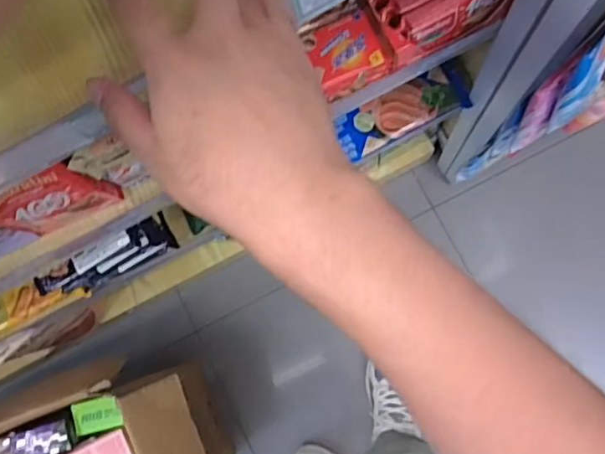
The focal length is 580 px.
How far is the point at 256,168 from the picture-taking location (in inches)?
9.68

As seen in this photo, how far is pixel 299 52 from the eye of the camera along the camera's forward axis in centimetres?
29.7

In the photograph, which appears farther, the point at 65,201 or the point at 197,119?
the point at 65,201

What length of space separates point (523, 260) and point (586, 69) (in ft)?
5.47

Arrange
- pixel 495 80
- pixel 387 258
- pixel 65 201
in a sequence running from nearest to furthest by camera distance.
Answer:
pixel 387 258
pixel 65 201
pixel 495 80

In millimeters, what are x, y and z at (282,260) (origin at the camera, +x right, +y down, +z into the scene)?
(-8, 14, 245)

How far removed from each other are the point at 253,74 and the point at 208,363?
3.665ft

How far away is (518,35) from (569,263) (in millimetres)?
1449

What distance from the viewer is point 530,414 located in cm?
23.7

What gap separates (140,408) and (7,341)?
0.23m

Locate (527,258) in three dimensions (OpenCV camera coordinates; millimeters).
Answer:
(766, 106, 1974)

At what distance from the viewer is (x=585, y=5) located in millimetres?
434

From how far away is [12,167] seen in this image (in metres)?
0.36

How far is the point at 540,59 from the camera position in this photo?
55.7 cm

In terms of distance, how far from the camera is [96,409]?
3.428ft

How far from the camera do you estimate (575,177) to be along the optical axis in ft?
5.57

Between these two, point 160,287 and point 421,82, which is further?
point 160,287

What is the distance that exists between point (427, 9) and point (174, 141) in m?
0.36

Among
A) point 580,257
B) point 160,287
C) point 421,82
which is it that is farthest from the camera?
point 580,257

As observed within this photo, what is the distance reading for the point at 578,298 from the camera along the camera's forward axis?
1863 mm

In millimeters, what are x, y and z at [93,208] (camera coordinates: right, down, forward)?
(-209, -18, 580)

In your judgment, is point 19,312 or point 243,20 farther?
point 19,312

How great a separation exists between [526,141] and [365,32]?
20.2 cm
